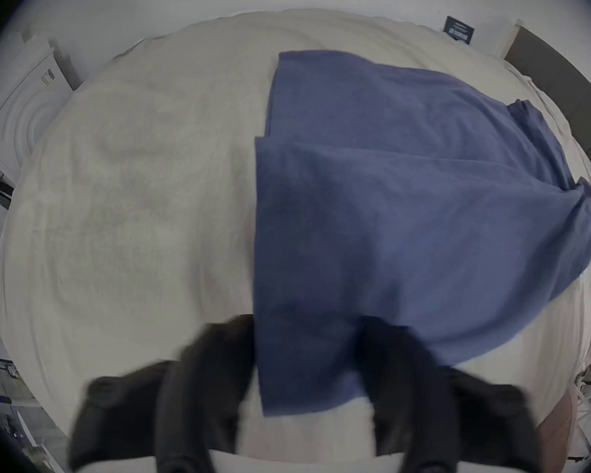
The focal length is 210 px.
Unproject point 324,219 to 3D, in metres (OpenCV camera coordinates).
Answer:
(0.017, -0.010, 0.120)

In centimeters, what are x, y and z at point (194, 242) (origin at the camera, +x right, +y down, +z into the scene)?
(-6.7, 0.4, 12.6)

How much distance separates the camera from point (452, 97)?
0.563 feet

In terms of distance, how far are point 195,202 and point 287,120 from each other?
10.0 cm

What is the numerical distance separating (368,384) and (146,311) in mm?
143

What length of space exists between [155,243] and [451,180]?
22.8cm

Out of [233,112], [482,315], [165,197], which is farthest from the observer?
[233,112]

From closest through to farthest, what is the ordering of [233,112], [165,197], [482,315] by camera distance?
[482,315] < [165,197] < [233,112]

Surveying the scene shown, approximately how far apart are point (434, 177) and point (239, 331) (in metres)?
0.17

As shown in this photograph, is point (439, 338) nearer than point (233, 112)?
Yes

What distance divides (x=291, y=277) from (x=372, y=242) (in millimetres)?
51

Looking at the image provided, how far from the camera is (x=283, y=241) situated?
4.78 inches

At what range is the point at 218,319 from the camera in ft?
0.36

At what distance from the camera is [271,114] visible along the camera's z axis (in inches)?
6.37

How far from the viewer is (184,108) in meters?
0.18

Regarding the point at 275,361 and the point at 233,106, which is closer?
the point at 275,361

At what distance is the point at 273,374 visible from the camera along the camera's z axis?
0.323 ft

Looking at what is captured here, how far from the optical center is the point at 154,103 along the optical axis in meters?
0.19

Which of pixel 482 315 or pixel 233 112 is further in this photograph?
pixel 233 112

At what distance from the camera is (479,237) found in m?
0.11

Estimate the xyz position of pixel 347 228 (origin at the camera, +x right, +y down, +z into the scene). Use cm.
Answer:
(3.0, -0.5, 11.7)

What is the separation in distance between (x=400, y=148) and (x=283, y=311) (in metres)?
0.15

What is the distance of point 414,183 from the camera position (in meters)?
0.13
